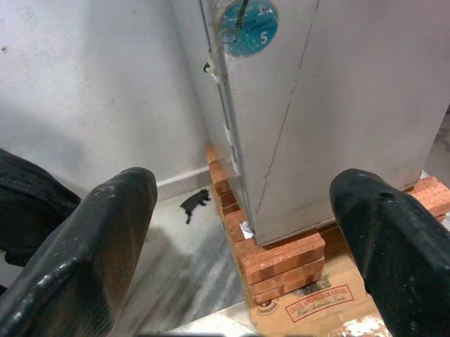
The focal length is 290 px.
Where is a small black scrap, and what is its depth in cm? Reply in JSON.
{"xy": [199, 198], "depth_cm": 107.9}
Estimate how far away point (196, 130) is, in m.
0.99
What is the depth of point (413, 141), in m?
0.57
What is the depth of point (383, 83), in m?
0.46
